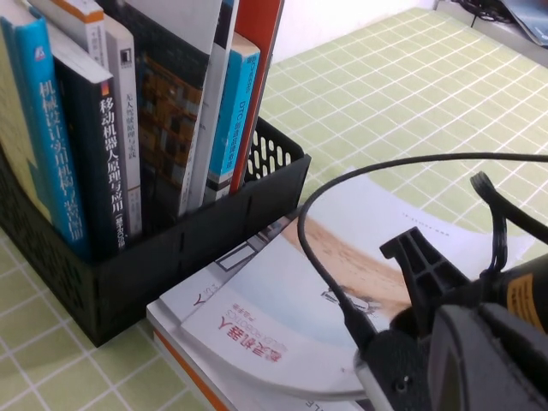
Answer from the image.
i need the depth for the surface at <188, 321>
I need it in cm.

42.8 cm

Tell me the distance from the viewpoint to the surface at <265, 151>. I need it in cm.

56.7 cm

How far is the surface at <81, 235> from the surface at <63, 154> (cm)?

8.2 cm

Along the viewing direction, how far away is the surface at <14, 13> (cm)?

28.3 cm

How much distance separates the camera from the surface at <247, 269> (cm)?

47.6 cm

Checking: how far is the surface at <81, 235> from my camera right now (cm)?

40.6 cm

What is the depth value of the surface at <114, 26> (cm)?

33.9 cm

